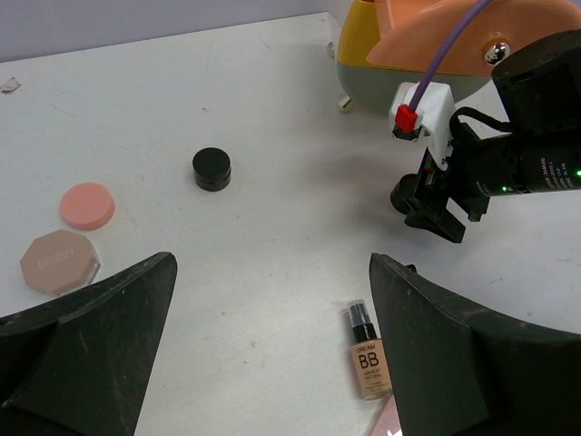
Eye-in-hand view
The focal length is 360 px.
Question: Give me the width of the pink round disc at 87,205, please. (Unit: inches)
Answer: 2.3 inches.

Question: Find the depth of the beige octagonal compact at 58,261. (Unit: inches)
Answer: 14.0 inches.

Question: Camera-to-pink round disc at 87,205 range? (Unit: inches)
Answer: 15.8 inches.

